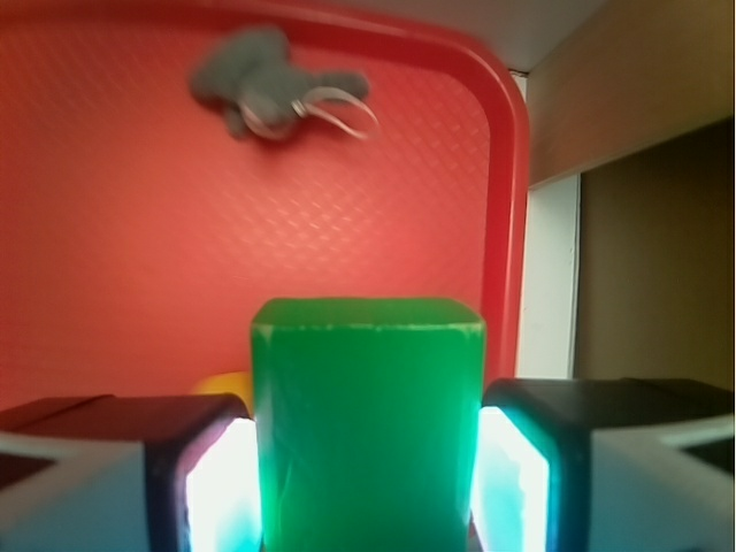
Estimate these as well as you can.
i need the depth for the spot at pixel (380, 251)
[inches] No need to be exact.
Its depth is about 10 in.
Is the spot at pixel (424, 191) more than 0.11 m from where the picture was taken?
Yep
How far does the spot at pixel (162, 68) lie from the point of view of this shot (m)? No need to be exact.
Estimated at 0.23 m.
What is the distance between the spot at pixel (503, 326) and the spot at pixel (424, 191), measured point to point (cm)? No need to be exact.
Roughly 10 cm in a straight line.
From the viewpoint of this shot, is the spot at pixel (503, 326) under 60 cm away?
Yep
